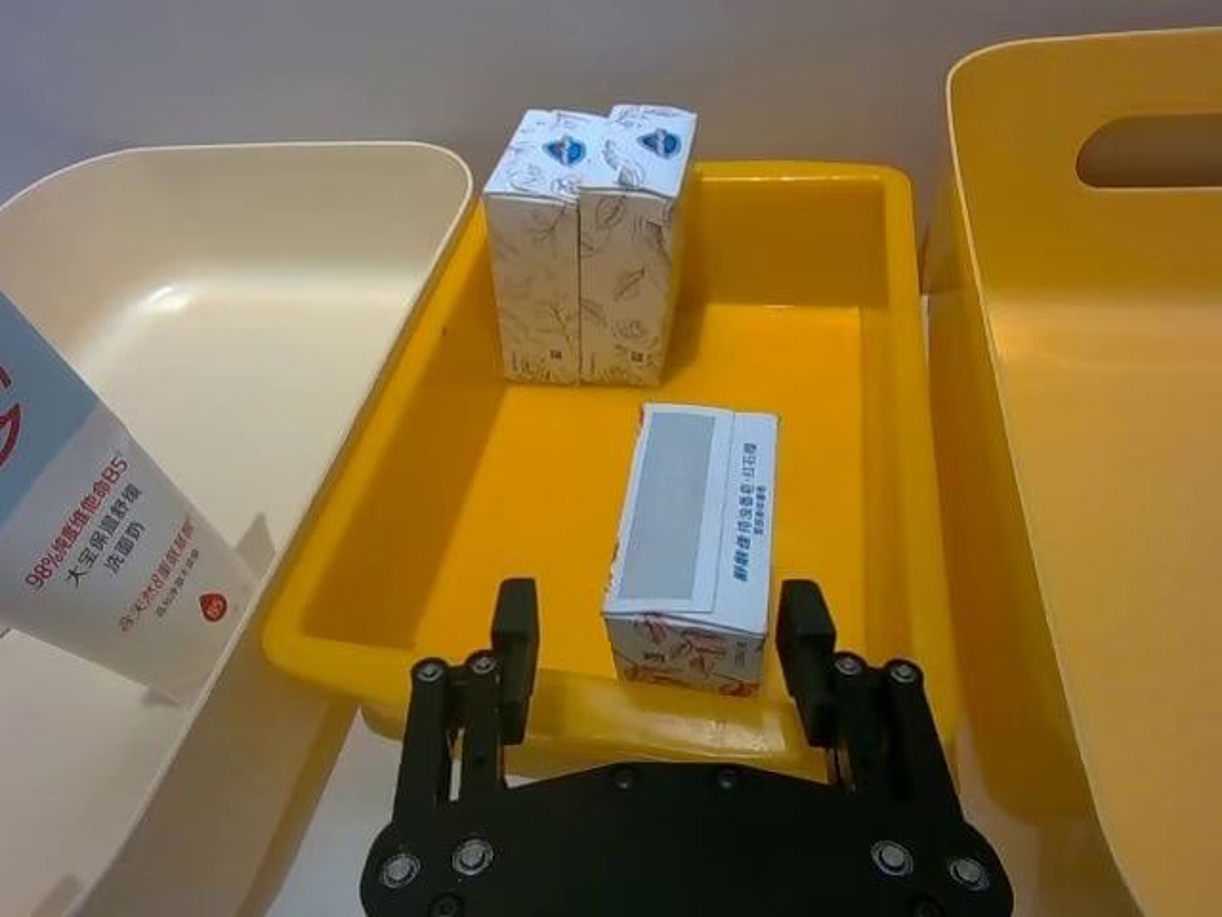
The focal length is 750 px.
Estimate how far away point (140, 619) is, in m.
0.217
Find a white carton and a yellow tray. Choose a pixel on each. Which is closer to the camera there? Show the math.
White carton: pixel (684, 606), depth ≈ 15.7 cm
Yellow tray: pixel (472, 478), depth ≈ 31.3 cm
Comparison: 15.7 < 31.3
Answer: white carton
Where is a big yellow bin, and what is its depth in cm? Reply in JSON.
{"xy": [1075, 249], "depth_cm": 31.6}
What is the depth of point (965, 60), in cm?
26.0
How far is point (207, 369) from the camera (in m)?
0.387
